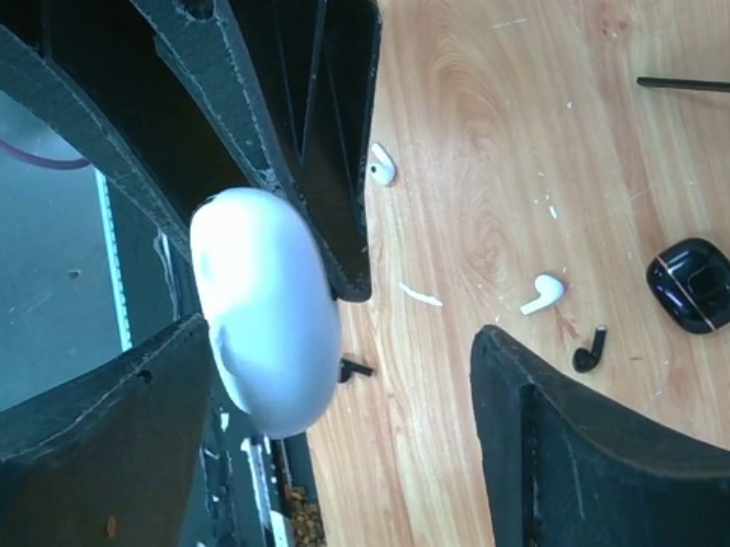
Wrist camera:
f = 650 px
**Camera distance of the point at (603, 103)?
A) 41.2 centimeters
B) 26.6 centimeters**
A

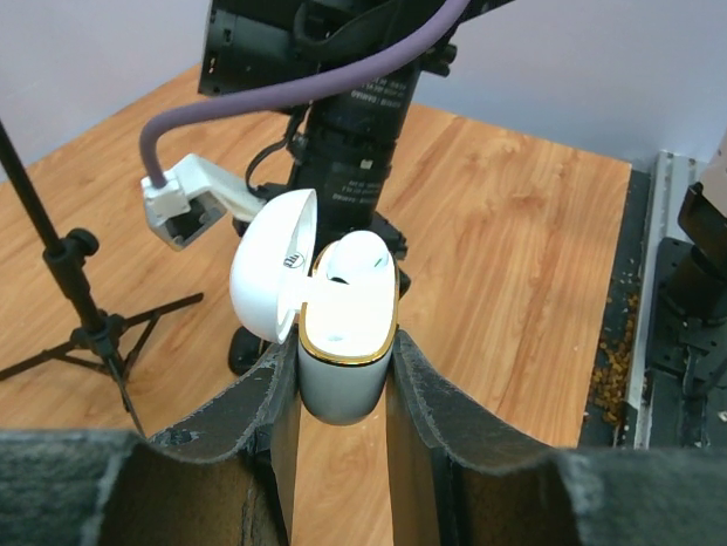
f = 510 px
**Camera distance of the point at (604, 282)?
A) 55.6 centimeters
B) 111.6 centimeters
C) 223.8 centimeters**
A

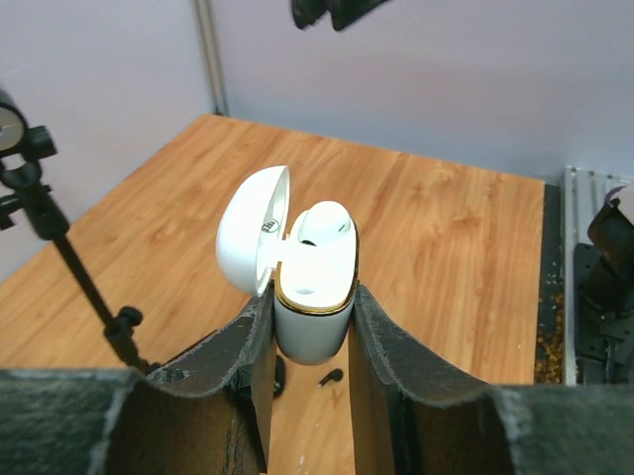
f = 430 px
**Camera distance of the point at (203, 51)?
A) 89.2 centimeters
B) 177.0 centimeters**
A

